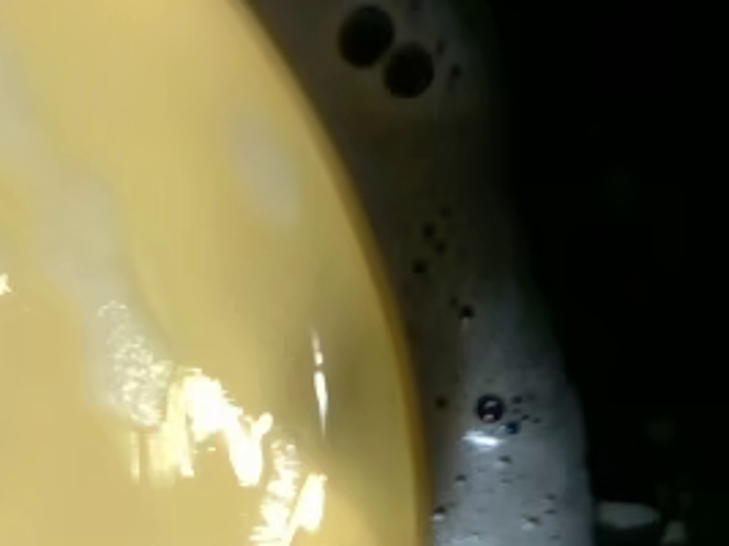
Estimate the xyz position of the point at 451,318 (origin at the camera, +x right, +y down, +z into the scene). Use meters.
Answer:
(0.010, 0.005, 0.104)

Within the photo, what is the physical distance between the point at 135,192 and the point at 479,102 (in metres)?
0.041

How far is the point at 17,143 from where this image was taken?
10.6 centimetres

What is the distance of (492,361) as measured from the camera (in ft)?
0.344

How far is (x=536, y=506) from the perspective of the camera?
10.8 centimetres

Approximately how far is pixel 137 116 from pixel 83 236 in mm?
16

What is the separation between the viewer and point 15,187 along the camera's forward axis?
0.107 m

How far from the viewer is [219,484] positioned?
10.9 cm

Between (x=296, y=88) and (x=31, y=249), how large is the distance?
0.038 meters

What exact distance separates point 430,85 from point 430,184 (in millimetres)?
11

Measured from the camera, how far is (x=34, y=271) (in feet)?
0.358

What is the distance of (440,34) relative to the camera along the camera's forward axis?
9.8 centimetres

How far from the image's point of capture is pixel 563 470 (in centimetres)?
10.7

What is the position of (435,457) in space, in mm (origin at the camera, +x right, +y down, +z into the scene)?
(9, 23, 107)

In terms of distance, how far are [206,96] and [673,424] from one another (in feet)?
0.218

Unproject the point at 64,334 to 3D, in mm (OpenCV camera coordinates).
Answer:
(-37, 8, 110)

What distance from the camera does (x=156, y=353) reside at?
0.108 m

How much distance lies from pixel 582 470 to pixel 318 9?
6.2 cm
